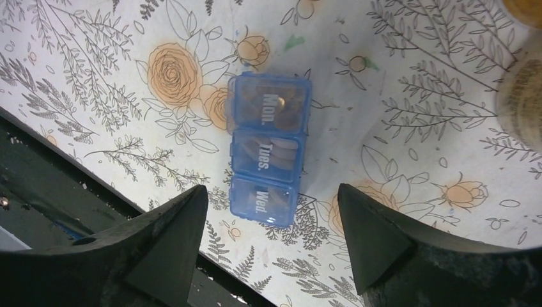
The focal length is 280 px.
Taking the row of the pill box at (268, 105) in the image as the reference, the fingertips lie below it.
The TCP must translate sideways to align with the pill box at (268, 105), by 2 mm to the left.
